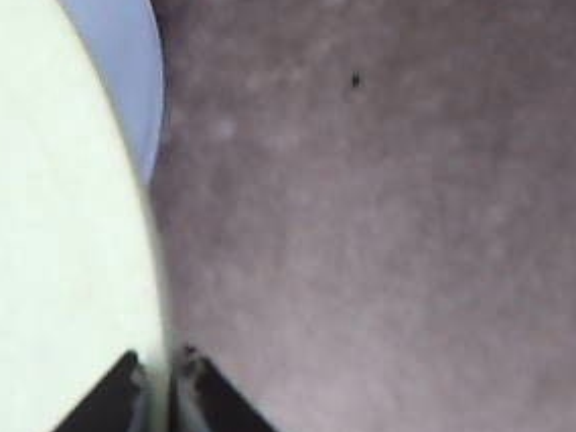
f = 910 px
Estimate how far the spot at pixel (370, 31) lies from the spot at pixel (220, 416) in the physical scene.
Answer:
25.4 centimeters.
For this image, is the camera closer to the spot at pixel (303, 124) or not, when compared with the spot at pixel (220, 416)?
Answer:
No.
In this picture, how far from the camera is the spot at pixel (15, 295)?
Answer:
15.3 centimeters.
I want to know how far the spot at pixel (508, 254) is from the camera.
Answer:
32.3 centimeters.
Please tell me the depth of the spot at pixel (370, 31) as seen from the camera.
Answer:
34.3 centimeters.
